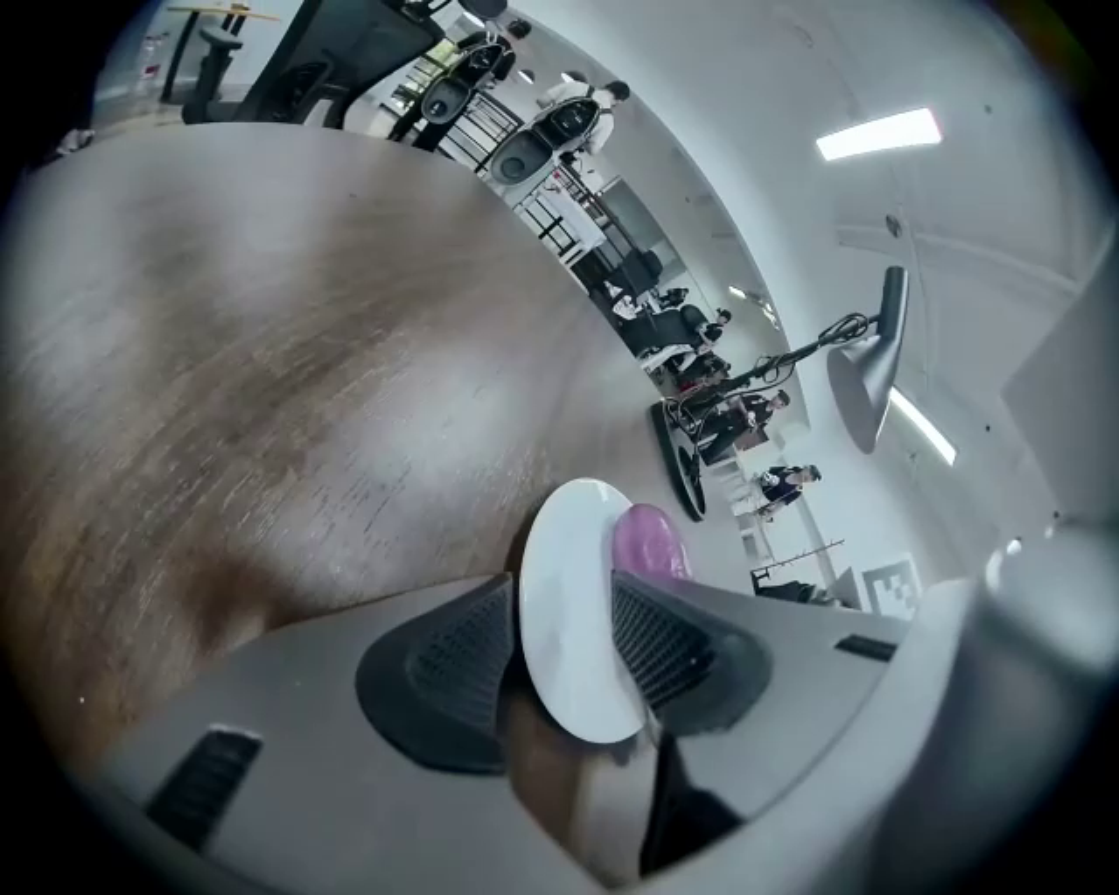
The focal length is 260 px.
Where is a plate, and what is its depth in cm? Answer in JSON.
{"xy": [570, 610], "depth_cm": 10.7}
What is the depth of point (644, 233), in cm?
331.5
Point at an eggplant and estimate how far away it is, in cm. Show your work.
Location: (651, 541)
Edges: (612, 541), (681, 541)
Size in the image = 681 - 612 = 69 px
Physical size ≈ 3.8 cm
Depth = focal length × physical size / size in the image = 260 × 3.8 / 69 = 14.3 cm
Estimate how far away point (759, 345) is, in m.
3.73
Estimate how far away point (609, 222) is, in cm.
268.0
